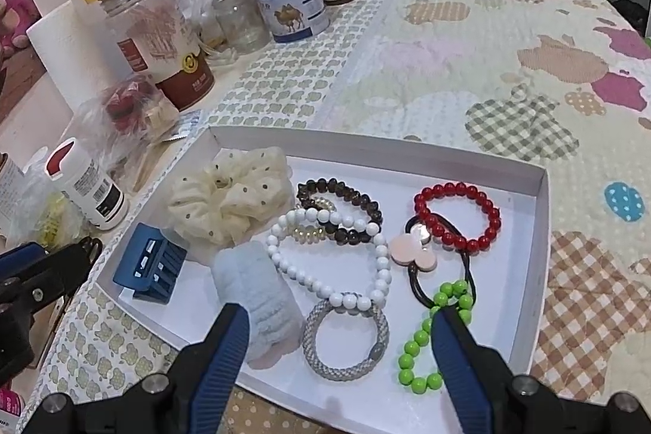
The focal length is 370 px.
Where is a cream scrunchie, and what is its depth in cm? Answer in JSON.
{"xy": [228, 197], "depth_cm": 28.2}
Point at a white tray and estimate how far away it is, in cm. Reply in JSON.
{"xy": [536, 287], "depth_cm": 20.1}
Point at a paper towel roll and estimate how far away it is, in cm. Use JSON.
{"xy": [67, 54], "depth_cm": 35.8}
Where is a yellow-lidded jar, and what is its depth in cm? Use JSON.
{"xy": [144, 24], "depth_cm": 39.0}
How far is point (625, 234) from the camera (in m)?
0.222
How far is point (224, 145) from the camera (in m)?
0.388
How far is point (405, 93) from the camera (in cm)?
38.3
